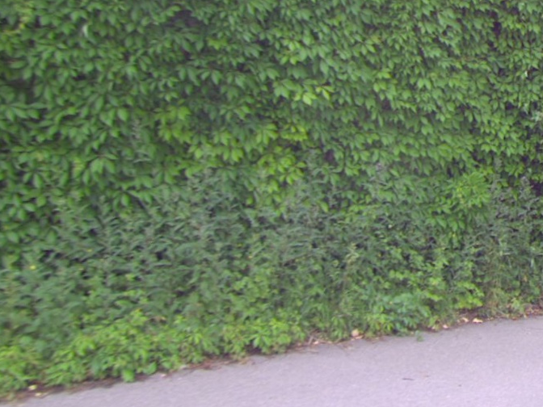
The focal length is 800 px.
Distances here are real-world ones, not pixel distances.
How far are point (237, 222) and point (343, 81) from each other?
1.42m

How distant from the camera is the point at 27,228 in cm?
558

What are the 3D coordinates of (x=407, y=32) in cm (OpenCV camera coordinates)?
(118, -143, 684)

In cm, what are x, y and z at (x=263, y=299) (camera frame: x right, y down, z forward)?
(-4, 68, 597)

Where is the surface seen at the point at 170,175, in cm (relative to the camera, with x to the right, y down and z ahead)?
(-71, -20, 608)

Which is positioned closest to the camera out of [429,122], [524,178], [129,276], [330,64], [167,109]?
[129,276]

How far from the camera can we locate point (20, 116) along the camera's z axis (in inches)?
221

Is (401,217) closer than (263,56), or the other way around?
(263,56)

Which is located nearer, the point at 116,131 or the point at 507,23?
the point at 116,131

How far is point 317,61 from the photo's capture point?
653cm

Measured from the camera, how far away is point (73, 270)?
5.63 m

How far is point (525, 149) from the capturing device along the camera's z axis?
24.9 ft

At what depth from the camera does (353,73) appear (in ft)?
21.7

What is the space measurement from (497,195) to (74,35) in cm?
390

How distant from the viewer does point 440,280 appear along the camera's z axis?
659cm

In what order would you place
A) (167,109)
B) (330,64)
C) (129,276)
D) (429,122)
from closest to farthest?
1. (129,276)
2. (167,109)
3. (330,64)
4. (429,122)

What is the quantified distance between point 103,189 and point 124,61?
2.88 ft

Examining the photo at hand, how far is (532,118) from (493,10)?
106 centimetres

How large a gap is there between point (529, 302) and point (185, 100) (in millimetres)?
3548

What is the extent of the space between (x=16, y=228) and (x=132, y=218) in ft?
2.39

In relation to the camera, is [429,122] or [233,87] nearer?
[233,87]

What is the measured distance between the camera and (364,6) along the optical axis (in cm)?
703

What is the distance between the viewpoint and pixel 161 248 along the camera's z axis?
19.2ft
